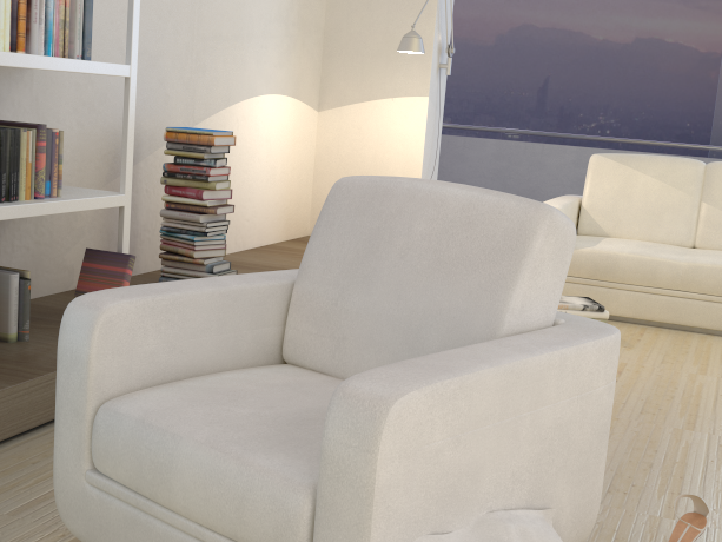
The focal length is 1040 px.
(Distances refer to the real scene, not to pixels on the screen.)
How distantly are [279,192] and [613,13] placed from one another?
8.95 meters

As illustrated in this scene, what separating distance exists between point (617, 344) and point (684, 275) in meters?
3.22

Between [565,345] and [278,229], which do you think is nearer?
[565,345]

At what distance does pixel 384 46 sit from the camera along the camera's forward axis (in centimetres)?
634

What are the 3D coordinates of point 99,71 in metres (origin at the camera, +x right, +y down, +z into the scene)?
(-0.89, -0.68, 3.54)

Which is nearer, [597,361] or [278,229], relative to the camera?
[597,361]

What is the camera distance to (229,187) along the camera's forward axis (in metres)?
4.59

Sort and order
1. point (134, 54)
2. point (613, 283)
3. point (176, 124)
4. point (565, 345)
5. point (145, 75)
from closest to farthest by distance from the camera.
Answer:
point (565, 345)
point (134, 54)
point (145, 75)
point (176, 124)
point (613, 283)

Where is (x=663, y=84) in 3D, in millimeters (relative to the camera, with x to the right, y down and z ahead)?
(4066, -2511, 14201)

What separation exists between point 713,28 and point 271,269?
1094 cm

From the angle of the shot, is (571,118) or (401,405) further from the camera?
(571,118)

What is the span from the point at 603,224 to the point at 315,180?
1.81 m

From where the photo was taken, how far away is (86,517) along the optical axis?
222 cm

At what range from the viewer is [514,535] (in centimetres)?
194

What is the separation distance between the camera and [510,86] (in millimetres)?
13451

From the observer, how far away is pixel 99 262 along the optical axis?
12.5 ft

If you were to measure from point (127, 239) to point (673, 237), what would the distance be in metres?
3.29

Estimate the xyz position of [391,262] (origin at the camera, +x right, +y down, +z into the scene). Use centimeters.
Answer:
(7, -2, 240)

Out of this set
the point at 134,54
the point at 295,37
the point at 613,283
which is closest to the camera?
the point at 134,54

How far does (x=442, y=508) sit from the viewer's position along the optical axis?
1.84 m

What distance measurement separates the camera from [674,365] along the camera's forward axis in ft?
15.1

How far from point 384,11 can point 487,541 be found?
15.9 feet

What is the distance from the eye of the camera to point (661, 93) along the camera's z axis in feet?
46.6
